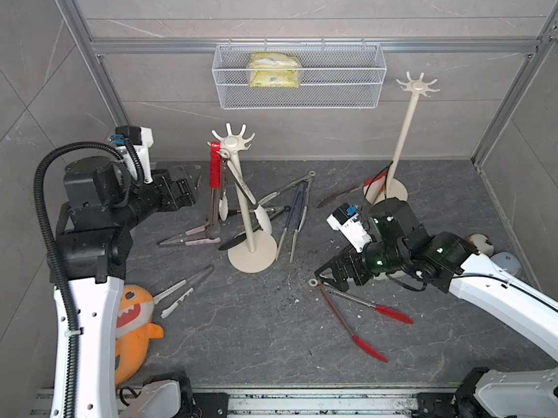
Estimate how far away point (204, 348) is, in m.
0.84
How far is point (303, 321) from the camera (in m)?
0.88
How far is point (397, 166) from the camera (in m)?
1.03
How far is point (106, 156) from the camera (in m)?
0.48
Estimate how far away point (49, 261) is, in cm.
43.2
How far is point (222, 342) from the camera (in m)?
0.85
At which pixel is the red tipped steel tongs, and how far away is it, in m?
(391, 313), 0.909 m
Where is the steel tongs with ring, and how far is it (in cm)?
(310, 174), 117.6 cm
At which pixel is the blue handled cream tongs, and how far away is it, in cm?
(303, 197), 111.9 cm
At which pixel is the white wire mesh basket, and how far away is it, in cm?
(352, 78), 90.6 cm
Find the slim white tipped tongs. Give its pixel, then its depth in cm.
(157, 298), 90.6 cm
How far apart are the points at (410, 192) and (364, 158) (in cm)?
21.1
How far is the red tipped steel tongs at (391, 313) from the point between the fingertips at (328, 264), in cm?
29.2
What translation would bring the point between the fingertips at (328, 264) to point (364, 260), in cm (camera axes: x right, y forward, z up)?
5.8, -9.2, 2.6
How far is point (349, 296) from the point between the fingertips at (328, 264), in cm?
21.3
